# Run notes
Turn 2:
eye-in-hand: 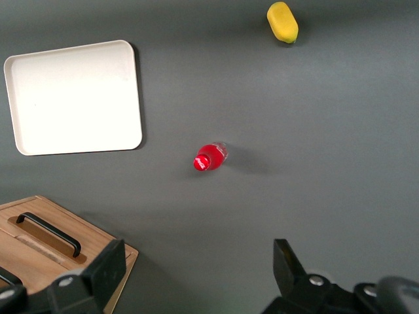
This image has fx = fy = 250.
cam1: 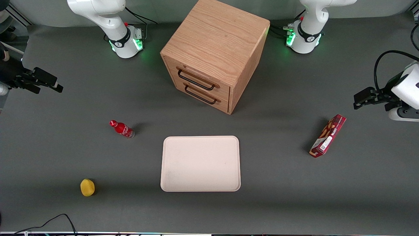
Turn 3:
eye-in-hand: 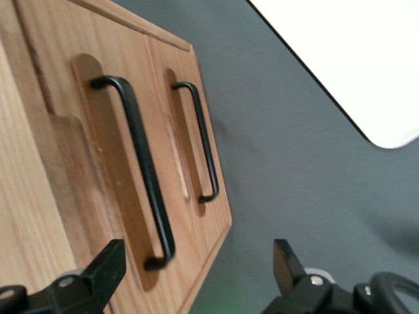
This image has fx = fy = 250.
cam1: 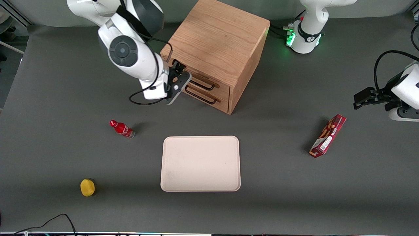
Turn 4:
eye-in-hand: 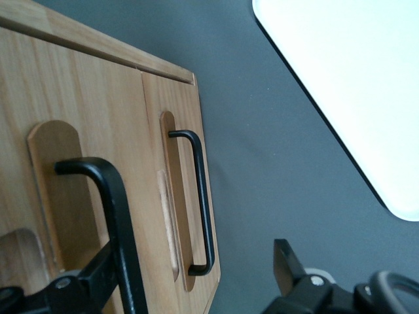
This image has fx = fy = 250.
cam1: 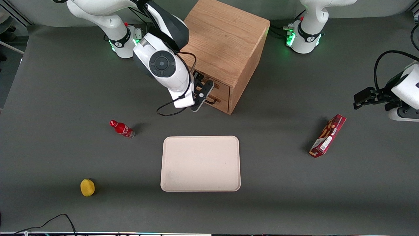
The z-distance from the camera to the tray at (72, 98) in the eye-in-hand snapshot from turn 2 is 66 cm.
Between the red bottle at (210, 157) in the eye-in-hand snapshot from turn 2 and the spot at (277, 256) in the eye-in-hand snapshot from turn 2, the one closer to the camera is the spot at (277, 256) in the eye-in-hand snapshot from turn 2.
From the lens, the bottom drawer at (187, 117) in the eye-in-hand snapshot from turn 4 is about 33 cm away.
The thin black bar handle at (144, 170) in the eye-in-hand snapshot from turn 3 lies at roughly 20 cm from the camera.
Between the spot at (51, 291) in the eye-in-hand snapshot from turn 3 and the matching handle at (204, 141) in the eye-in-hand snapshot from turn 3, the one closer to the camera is the spot at (51, 291) in the eye-in-hand snapshot from turn 3.
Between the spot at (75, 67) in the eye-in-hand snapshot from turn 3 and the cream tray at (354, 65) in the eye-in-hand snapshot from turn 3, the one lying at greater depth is the cream tray at (354, 65) in the eye-in-hand snapshot from turn 3.
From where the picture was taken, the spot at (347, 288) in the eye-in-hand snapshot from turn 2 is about 60 cm away.
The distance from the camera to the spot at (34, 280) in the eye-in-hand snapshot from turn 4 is 12 cm.
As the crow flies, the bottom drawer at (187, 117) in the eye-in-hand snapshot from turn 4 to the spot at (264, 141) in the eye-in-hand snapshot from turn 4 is 12 cm.
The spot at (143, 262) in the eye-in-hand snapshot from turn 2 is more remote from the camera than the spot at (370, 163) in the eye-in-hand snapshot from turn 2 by 13 cm.
